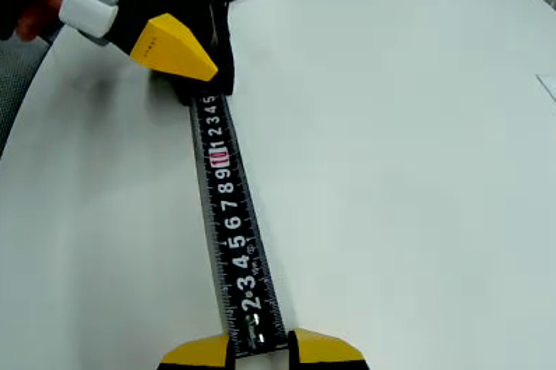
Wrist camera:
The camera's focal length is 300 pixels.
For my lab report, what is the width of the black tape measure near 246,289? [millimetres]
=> It measures about 23 mm.
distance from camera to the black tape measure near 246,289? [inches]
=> Maybe 4.7 in.
